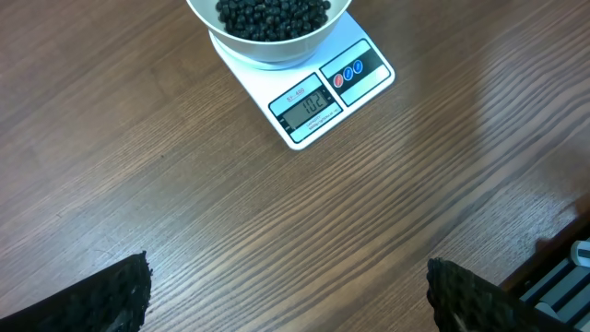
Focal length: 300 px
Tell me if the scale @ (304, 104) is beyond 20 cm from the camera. yep
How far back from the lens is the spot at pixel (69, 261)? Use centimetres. Around 32.3 cm.
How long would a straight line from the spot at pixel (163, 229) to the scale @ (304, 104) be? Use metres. Approximately 0.208 m.
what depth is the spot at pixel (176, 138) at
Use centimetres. Close to 34.7 cm.
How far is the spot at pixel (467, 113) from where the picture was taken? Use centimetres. Looks like 35.5 cm.
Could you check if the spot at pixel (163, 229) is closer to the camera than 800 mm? yep
